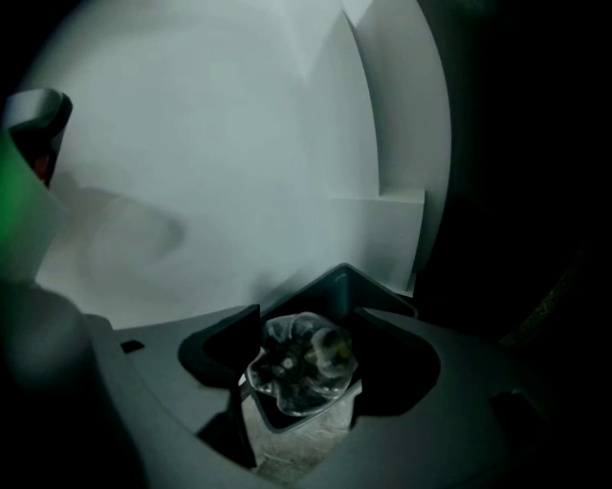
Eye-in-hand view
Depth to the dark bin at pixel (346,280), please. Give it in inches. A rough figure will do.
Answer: Depth: 12 inches.
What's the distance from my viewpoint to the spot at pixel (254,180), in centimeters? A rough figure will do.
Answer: It's about 24 centimeters away.
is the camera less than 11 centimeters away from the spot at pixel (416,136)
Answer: no
